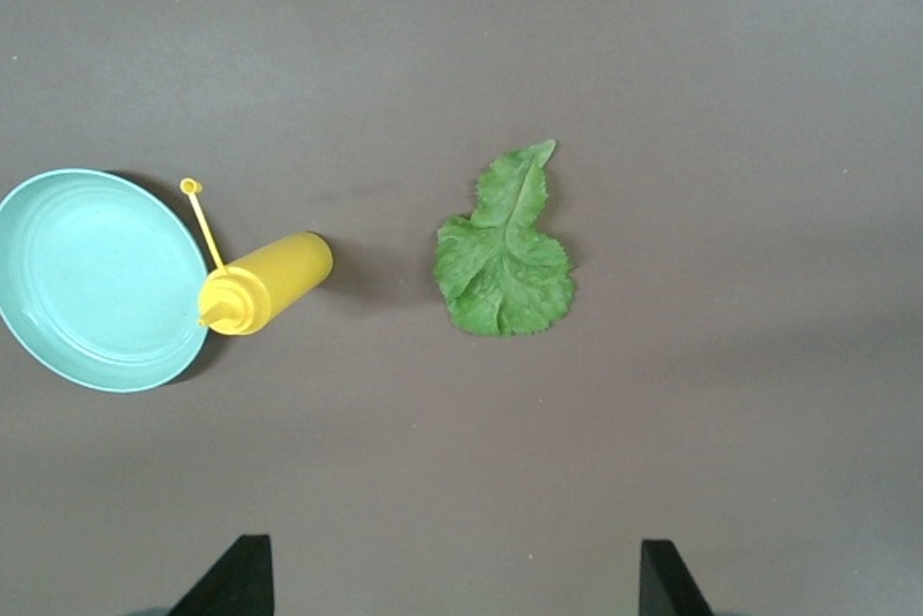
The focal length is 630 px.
From the camera's view, which side of the leaf should you push, right or left, to slide it toward the yellow bottle at (246, 291)?
1: left
2: right

2

Which side of the yellow bottle at (246, 291), left or right from the camera's view, is farther from the leaf for a hand to reach in?
1: left
2: right

1

